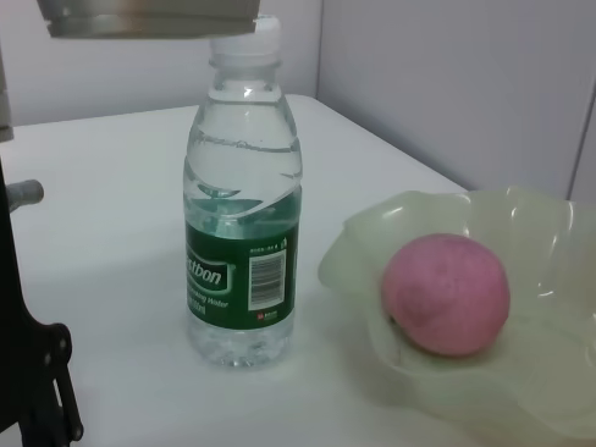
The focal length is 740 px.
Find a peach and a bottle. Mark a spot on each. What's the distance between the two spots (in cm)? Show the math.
Peach: pixel (446, 291), depth ~ 37.8 cm
Bottle: pixel (242, 263), depth ~ 36.1 cm
Gap in the image plane ~ 10.5 cm
Depth gap = 37.8 - 36.1 = 1.7 cm
Straight-line distance = sqrt(gap in the image plane**2 + depth gap**2) = sqrt(10.5**2 + 1.7**2) = 10.6 cm
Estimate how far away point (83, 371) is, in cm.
39.6
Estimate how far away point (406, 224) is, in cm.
45.1
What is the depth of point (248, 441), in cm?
35.1
